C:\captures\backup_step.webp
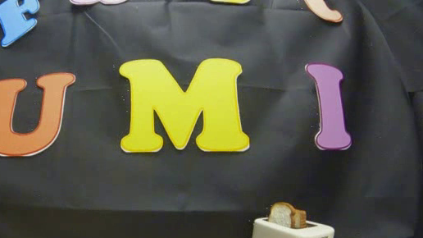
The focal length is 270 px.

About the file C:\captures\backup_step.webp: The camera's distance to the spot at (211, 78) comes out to 28.6 inches.
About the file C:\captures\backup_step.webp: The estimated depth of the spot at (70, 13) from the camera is 28.8 inches.
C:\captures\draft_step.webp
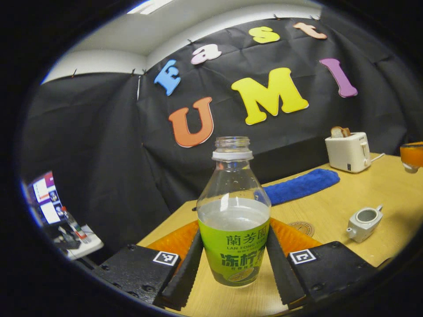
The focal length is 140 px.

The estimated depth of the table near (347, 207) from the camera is 7.9 inches.
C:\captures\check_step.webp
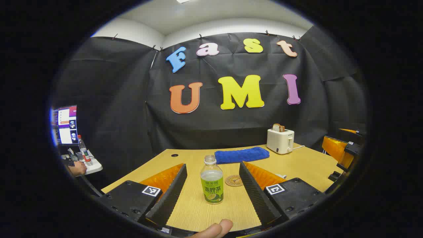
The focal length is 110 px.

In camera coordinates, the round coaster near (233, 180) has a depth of 13.3 inches.
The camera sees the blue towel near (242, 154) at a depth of 22.0 inches.
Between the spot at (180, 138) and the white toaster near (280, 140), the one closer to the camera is the white toaster near (280, 140).
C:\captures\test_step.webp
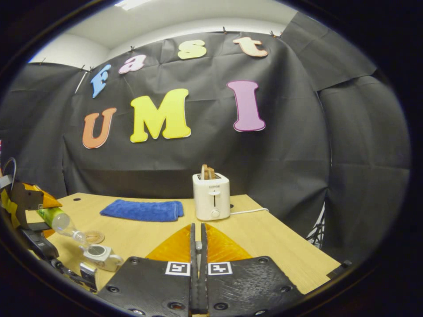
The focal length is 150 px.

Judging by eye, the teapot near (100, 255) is 5.8 inches from the camera.
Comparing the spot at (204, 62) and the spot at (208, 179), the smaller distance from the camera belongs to the spot at (208, 179).
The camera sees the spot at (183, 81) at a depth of 29.0 inches.
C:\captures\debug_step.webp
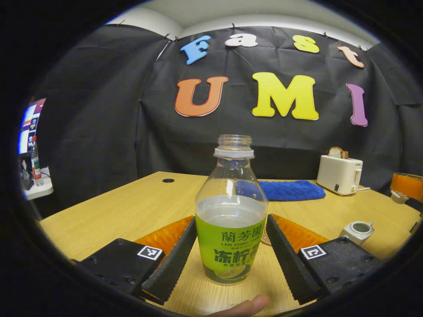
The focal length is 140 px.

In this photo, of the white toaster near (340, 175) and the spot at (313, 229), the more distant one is the white toaster near (340, 175).
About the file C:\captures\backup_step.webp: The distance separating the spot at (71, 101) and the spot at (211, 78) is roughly 15.2 inches.
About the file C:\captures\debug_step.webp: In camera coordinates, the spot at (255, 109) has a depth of 23.2 inches.
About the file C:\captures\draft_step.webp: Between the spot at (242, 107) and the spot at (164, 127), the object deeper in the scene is the spot at (164, 127).
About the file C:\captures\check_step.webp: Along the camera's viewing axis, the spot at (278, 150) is 20.6 inches out.
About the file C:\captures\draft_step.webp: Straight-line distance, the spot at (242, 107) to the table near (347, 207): 25.3 inches.
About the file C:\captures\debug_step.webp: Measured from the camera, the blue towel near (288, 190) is 15.5 inches away.
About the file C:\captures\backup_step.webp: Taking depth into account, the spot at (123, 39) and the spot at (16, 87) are 13.8 inches apart.
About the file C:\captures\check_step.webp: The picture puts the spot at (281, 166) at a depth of 15.1 inches.
